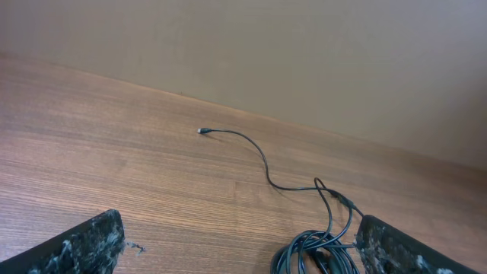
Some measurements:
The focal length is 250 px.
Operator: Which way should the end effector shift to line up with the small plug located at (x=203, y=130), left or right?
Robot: Left
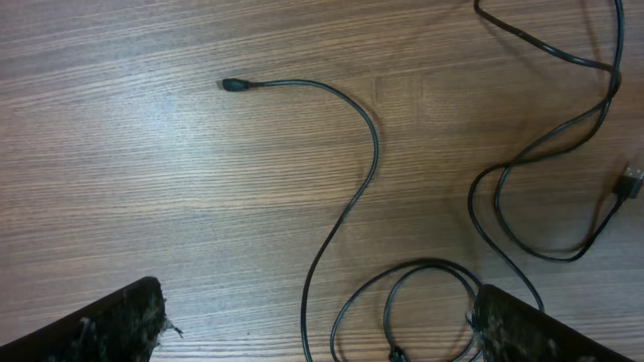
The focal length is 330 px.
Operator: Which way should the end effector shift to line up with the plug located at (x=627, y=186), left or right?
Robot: Right
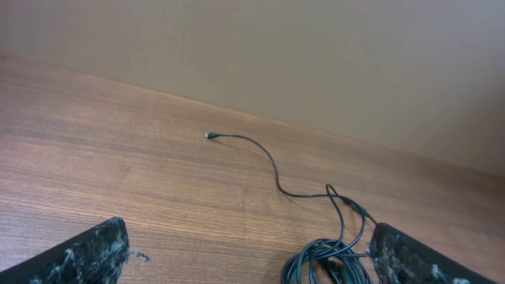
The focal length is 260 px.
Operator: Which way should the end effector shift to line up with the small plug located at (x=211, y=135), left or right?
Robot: Left
